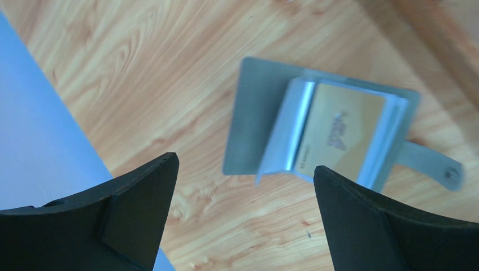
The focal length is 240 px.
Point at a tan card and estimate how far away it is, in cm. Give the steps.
Pixel: (346, 109)
Edge pixels: (305, 125), (370, 143)
Apparent size = √((370 − 305)² + (143 − 125)²) = 67 px
Real size ≈ 5.5 cm
Distance from the camera = focal length × real size / apparent size = 240 × 5.5 / 67 = 19.7 cm
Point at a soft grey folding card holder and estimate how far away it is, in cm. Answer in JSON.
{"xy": [266, 76], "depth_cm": 22.5}
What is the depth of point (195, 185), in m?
0.302
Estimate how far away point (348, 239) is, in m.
0.098
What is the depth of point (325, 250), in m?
0.262
